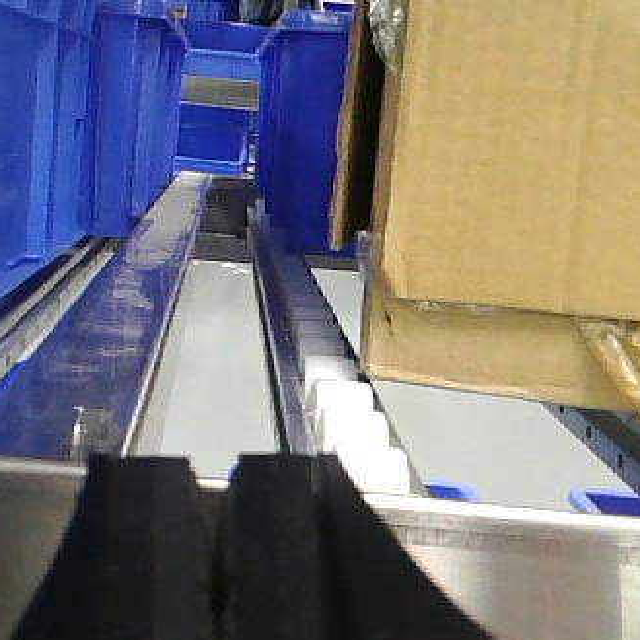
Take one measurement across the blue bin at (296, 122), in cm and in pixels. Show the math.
Physical size ≈ 16.3 cm
Edge pixels: (285, 236), (308, 10)
Size in the image = √((308 - 285)² + (236 - 10)²) = 227 px
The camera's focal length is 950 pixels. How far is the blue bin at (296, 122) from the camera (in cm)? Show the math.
Depth = focal length · physical size / size in the image = 950 · 16.3 / 227 = 68.2 cm
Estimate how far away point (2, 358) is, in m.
0.44
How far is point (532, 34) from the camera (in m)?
0.34
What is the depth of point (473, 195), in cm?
35.3
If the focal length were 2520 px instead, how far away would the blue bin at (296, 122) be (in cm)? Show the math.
Depth = focal length · physical size / size in the image = 2520 · 16.3 / 227 = 181.0 cm
